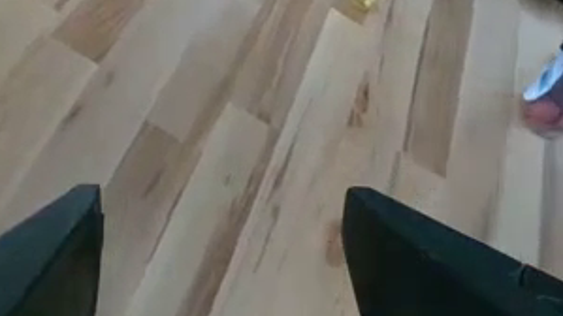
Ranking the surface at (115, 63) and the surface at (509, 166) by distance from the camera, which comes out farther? the surface at (509, 166)
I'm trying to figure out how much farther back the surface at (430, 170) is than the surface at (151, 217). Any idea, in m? 0.129 m
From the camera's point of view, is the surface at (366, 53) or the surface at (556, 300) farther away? the surface at (366, 53)
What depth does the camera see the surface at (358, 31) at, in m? 0.531 m
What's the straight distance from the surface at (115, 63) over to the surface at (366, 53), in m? 0.220 m
